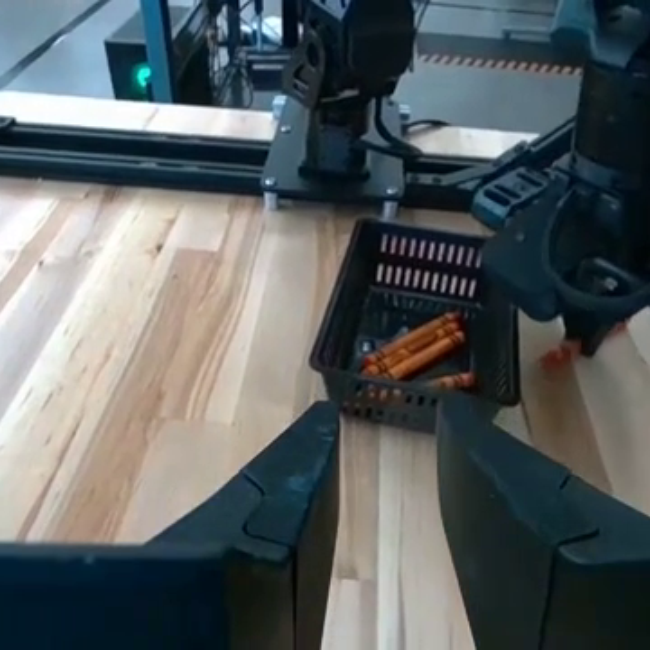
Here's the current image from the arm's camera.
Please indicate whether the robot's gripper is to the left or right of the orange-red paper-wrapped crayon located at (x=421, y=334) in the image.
left
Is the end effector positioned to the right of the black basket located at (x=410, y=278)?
no
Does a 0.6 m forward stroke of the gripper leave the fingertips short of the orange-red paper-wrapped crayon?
no
